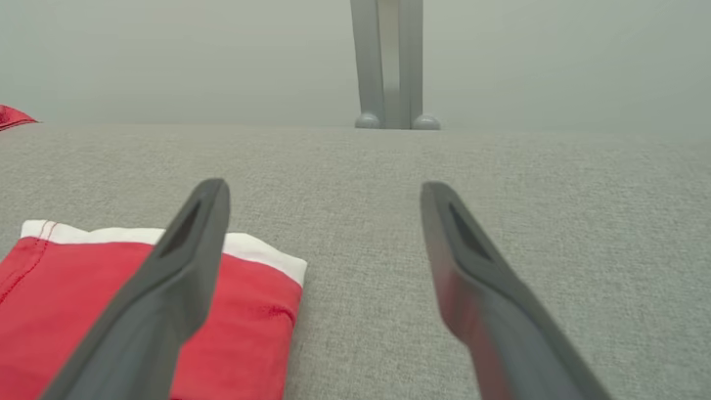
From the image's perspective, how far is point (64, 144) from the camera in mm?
458

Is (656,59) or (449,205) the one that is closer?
(449,205)

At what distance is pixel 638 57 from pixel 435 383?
0.576 meters

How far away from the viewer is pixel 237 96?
77.0 centimetres

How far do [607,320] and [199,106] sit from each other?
70.3 centimetres

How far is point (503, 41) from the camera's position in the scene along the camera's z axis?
0.643 meters

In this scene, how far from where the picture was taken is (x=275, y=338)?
21.6cm

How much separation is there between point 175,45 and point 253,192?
0.502 m

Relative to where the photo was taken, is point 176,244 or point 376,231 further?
point 376,231

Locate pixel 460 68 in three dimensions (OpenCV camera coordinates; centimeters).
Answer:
(14.6, -18.4, 67.7)

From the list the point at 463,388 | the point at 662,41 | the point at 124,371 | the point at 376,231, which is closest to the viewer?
the point at 124,371

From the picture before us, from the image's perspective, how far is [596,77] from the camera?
2.134 feet

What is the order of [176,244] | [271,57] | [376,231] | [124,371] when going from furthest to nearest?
[271,57] → [376,231] → [176,244] → [124,371]

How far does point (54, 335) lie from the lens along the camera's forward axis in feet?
0.666

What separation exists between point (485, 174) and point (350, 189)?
9.7 cm

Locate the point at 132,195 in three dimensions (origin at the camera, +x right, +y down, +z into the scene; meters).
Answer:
(-0.172, -0.003, 0.359)

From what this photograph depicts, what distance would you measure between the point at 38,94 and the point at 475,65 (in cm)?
78.5

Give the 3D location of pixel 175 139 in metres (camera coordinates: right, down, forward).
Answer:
(-0.174, -0.058, 0.450)

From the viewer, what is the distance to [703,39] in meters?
0.600

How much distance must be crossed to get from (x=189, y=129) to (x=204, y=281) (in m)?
0.418

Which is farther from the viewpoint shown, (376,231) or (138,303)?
(376,231)

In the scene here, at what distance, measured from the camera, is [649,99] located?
0.656 meters

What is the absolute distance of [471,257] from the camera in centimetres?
8.7
